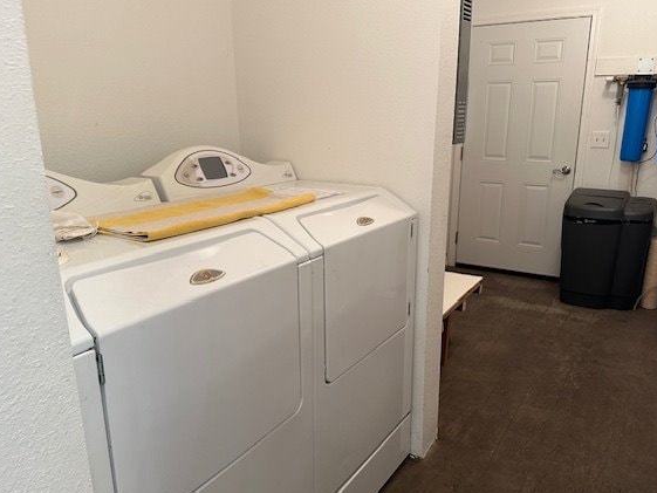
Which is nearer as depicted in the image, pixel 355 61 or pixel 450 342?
pixel 355 61

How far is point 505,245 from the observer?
468 cm

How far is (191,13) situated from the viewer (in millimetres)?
2160

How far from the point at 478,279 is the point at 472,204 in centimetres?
187

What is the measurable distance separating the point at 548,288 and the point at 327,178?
2869 millimetres

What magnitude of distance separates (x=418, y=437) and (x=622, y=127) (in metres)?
3.06

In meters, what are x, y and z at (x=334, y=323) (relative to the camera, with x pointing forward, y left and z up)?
(1.63, -0.02, -0.24)

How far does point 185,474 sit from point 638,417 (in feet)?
7.51

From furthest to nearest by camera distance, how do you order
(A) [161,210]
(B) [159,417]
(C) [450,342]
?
(C) [450,342] → (A) [161,210] → (B) [159,417]

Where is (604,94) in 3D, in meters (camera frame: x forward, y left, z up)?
(4.05, -2.09, 1.15)

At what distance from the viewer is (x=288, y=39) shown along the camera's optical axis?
2.17 metres

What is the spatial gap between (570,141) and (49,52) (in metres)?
3.78

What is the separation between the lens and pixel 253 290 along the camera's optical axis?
4.21 ft

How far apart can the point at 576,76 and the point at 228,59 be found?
2.98 m

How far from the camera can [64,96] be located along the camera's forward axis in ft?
5.86

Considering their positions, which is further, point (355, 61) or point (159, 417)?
point (355, 61)

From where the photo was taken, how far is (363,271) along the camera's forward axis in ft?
5.73

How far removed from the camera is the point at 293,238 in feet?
4.94

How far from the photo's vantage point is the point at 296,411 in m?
1.50

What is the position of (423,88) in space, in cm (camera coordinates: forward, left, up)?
(190, -34, 56)

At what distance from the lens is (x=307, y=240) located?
5.00 ft

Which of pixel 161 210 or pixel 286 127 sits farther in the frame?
pixel 286 127

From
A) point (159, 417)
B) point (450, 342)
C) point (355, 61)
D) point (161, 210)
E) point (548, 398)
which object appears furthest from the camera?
point (450, 342)
